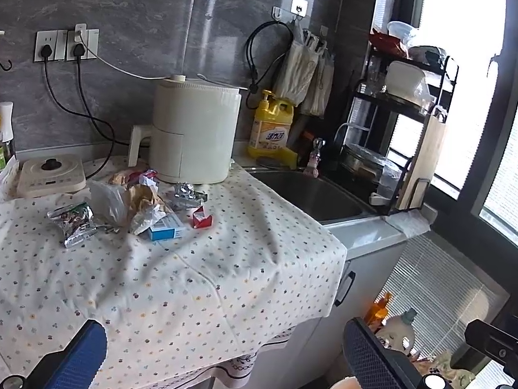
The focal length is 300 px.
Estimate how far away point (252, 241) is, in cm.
57.2
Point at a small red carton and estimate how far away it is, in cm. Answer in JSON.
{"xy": [202, 219], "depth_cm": 59.5}
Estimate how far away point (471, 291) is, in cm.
74.5
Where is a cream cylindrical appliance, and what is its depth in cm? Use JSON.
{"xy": [192, 129], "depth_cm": 65.1}
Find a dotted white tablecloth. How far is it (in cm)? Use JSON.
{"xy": [146, 282], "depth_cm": 42.3}
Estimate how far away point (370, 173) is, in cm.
83.9
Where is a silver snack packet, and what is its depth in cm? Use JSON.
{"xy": [73, 224], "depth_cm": 47.8}
